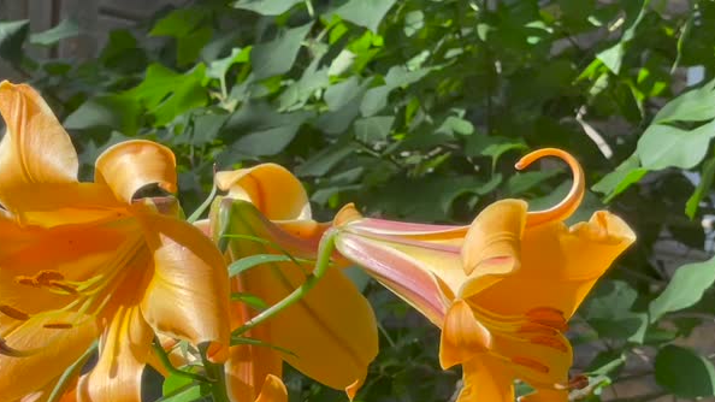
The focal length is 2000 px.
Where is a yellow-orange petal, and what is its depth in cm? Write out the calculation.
Pixel: (560, 265)
Endpoints: (488, 308), (626, 224)
Apparent size = √((626 − 488)² + (308 − 224)²) = 162 px
Actual size ≈ 8.0 cm
Distance from the camera = focal length × actual size / apparent size = 2000 × 8.0 / 162 = 98.8 cm
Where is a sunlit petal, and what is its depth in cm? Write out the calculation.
Pixel: (187, 284)
Endpoints: (160, 214), (216, 361)
Apparent size = √((216 − 160)² + (361 − 214)²) = 157 px
Actual size ≈ 7.2 cm
Distance from the camera = focal length × actual size / apparent size = 2000 × 7.2 / 157 = 91.7 cm
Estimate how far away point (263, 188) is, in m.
1.073
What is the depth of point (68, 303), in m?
1.005
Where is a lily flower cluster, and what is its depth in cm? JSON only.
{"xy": [223, 293], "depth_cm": 91.8}
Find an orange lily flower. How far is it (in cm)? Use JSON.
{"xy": [76, 270], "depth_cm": 100.8}
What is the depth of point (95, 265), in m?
1.006
